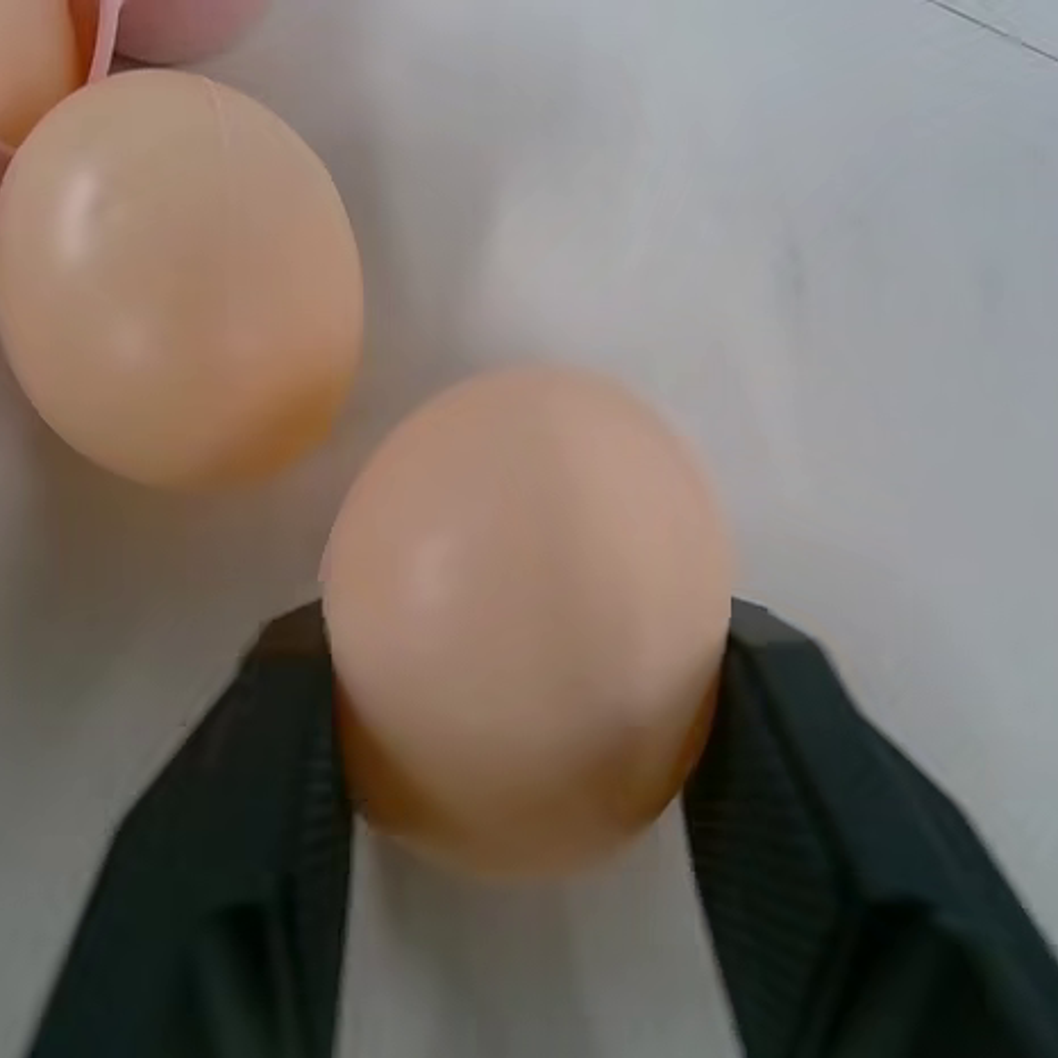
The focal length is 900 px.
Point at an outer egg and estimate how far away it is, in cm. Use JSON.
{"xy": [523, 614], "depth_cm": 6.9}
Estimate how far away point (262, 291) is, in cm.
9.0
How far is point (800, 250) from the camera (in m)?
0.142
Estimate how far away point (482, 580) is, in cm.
7.0
